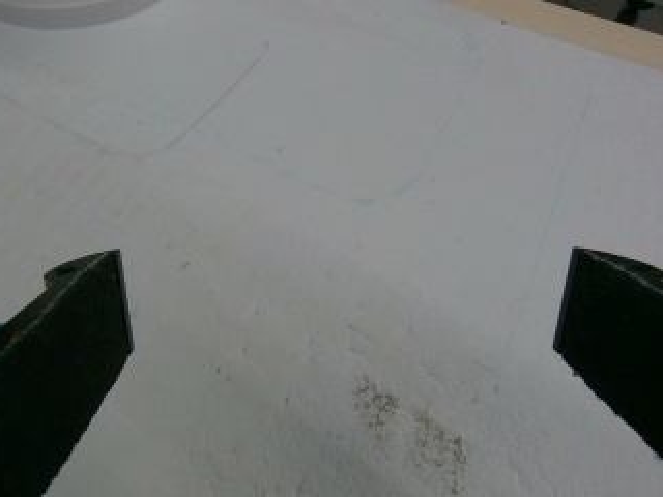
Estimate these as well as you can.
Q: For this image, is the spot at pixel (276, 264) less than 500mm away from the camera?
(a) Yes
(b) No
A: a
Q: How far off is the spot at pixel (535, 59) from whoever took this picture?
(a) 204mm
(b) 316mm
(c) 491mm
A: b
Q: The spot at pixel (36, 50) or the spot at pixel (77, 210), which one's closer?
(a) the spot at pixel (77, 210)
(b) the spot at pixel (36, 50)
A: a
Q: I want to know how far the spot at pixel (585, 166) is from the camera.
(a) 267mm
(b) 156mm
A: a
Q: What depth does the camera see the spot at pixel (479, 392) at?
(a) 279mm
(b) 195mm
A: b
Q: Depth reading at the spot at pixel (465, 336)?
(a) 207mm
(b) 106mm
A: a
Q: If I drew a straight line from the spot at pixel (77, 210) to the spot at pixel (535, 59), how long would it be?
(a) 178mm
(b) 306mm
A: b
